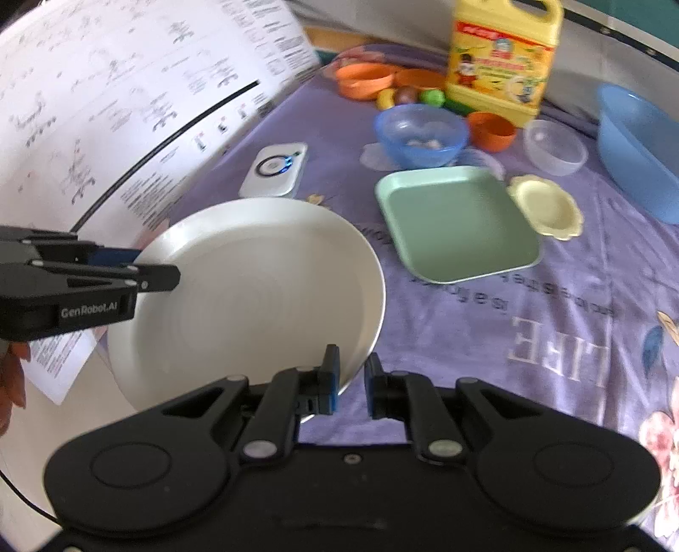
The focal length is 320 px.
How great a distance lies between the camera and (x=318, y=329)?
0.548 feet

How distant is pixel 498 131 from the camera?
35.3cm

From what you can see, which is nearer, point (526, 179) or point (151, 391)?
point (151, 391)

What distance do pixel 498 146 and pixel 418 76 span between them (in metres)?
0.232

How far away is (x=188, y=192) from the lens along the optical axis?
0.347 meters

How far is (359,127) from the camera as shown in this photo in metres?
0.391

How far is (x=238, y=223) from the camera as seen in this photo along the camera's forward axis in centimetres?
21.1

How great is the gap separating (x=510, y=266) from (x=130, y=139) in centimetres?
47.7

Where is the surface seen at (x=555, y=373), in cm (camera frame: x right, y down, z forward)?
(16.3, 7.4, 20.6)

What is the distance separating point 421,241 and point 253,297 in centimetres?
16.2

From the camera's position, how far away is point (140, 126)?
12.76 inches

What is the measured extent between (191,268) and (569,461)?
221 mm

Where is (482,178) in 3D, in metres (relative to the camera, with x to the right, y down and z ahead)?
(0.146, -0.113, 0.316)

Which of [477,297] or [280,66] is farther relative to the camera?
[280,66]

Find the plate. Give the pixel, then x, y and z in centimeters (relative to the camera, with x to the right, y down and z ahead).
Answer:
(254, 289), at (-5.9, 0.5, 18.7)

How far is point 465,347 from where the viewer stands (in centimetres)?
22.6

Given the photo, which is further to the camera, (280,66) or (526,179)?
(280,66)

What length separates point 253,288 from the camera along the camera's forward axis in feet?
0.616

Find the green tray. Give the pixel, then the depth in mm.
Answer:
(458, 224), 289 mm
